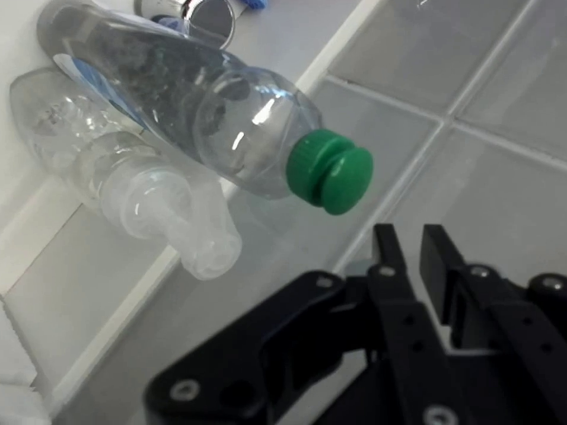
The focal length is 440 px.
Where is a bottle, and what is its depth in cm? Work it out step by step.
Position in the image: (126, 182)
Opposite edges: (98, 210), (143, 142)
Span in pixels = √((143 − 98)² + (210 − 142)²) = 82 px
Actual span ≈ 4.3 cm
Distance from the camera = focal length × actual span / span in pixels = 440 × 4.3 / 82 = 23.1 cm
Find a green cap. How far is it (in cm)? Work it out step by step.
Position in the image: (328, 169)
Opposite edges: (291, 151), (365, 190)
Span in pixels = √((365 − 291)² + (190 − 151)²) = 84 px
Actual span ≈ 3.3 cm
Distance from the camera = focal length × actual span / span in pixels = 440 × 3.3 / 84 = 17.3 cm
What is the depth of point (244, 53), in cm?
33.1
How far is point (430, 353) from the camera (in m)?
0.086
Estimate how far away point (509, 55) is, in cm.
25.5
